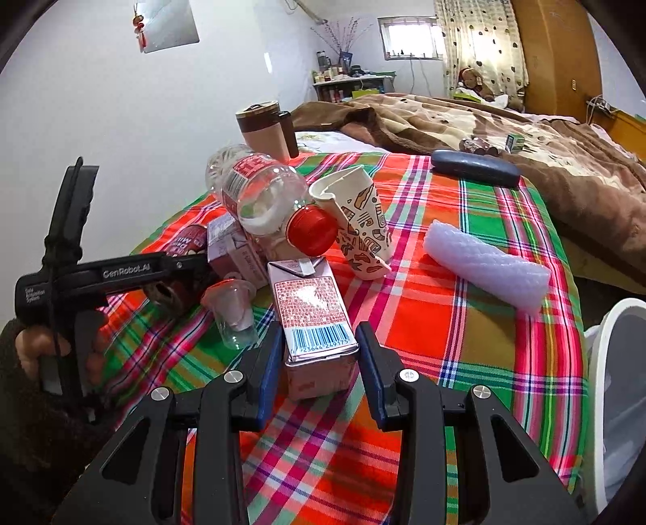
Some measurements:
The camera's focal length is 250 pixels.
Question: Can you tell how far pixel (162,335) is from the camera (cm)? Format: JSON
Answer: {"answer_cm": 19.4}

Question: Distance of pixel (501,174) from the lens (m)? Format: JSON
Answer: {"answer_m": 0.270}

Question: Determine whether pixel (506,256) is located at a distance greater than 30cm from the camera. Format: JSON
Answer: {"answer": false}

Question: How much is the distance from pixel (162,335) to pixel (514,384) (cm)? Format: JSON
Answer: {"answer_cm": 28.2}

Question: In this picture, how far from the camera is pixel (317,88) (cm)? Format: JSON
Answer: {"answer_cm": 203.9}

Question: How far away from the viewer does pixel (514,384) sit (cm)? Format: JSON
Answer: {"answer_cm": 10.6}

